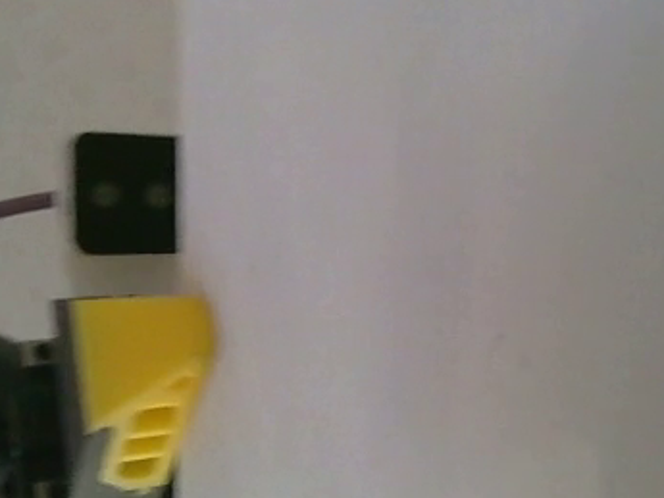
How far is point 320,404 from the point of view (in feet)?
0.378

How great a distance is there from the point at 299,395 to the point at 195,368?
0.182ft

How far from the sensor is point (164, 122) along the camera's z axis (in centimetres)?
74.2

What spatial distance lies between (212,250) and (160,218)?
0.301ft

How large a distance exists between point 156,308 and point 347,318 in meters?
0.084

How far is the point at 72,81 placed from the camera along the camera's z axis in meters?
0.727

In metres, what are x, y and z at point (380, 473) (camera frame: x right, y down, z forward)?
(0.006, 0.029, 0.097)

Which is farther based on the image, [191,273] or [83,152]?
[83,152]

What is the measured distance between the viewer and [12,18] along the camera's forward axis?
2.357ft

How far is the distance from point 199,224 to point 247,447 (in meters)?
0.056

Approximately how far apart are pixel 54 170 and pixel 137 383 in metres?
0.603

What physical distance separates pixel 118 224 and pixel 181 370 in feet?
0.304

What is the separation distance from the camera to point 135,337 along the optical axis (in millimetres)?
178

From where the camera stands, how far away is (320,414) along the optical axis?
0.378 ft

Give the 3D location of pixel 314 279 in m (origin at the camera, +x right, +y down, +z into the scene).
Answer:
(-0.003, 0.005, 0.116)

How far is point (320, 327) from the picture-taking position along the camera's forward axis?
115mm

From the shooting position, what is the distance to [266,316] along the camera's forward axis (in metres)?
0.138

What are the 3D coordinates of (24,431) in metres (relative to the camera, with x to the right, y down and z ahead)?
(-0.092, 0.055, 0.222)

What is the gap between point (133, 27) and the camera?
0.737 m
